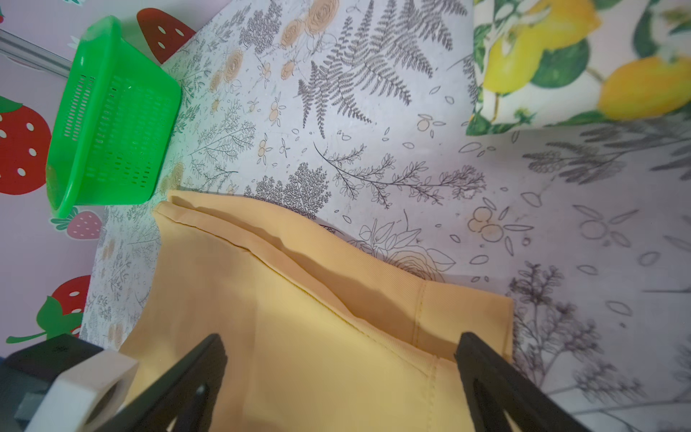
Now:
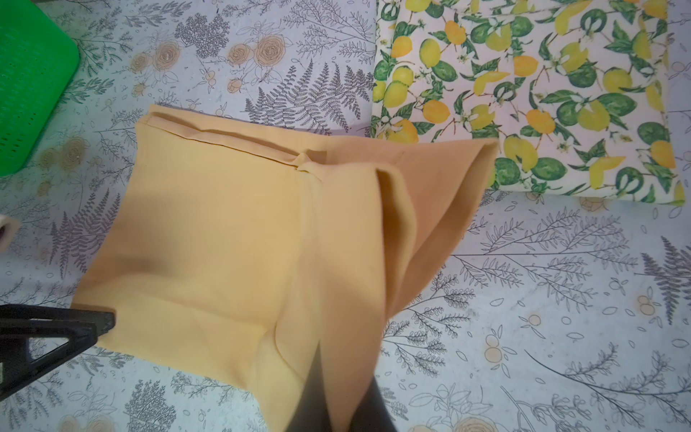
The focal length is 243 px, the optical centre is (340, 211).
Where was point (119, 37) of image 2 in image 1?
[203, 65]
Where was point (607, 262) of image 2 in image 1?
out of view
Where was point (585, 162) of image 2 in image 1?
out of view
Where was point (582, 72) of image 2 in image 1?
out of view
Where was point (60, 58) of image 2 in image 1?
[166, 97]
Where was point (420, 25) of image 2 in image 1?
out of view
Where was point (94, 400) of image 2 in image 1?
hidden
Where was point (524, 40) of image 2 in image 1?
out of view
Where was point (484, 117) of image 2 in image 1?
out of view
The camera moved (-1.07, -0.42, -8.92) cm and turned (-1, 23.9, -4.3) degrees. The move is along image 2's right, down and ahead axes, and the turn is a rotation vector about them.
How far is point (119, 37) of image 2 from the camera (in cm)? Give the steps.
Match in image 1: (203, 65)
Lens distortion: small, but non-square pixels can throw off triangulation
Depth by eye: about 34.1 cm
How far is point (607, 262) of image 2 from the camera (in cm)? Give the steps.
Match in image 1: out of view, so can't triangulate
Depth by eye: about 19.8 cm
